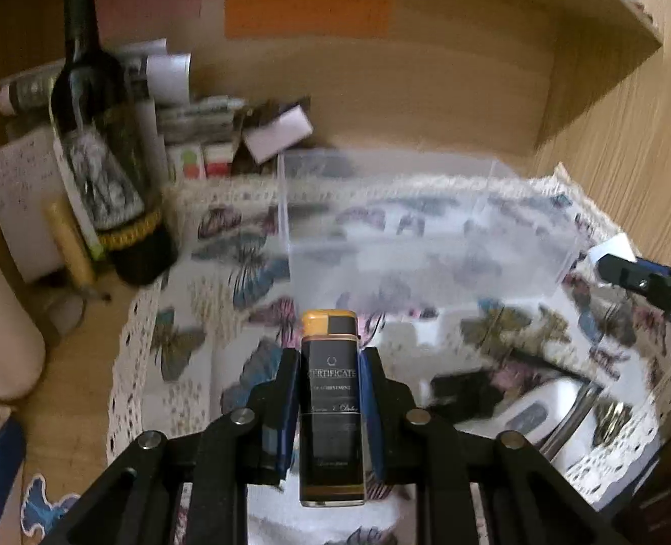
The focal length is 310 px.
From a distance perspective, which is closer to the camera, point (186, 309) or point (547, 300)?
point (186, 309)

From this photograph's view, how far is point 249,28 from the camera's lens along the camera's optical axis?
27.5cm

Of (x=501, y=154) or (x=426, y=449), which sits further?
(x=501, y=154)

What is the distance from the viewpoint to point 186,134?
0.243 m

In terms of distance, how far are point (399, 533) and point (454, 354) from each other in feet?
0.429

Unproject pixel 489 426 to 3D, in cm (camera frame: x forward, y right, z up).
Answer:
(15.9, 9.6, -9.5)

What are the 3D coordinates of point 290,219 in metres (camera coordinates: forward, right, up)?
(0.327, -0.048, 0.057)

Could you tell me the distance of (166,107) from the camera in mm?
239

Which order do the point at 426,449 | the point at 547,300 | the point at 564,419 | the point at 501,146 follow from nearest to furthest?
the point at 426,449 < the point at 564,419 < the point at 547,300 < the point at 501,146

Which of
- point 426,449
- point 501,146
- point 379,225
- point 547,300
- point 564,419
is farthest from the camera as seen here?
point 501,146

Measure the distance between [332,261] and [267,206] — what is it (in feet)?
0.519

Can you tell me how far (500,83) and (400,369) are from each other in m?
0.461

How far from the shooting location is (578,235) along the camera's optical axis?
20.9 centimetres

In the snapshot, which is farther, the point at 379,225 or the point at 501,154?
the point at 501,154

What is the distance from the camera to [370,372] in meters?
0.097

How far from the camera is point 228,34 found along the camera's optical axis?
10.76 inches

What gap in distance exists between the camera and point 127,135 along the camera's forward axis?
0.181m

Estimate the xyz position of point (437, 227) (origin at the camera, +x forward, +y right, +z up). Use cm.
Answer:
(33.2, 11.3, 5.0)

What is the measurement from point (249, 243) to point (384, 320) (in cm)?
14.4

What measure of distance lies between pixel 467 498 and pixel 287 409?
5.3 centimetres

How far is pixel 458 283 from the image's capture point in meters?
0.223

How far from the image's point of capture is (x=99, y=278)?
256 millimetres

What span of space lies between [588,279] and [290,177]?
0.366 m
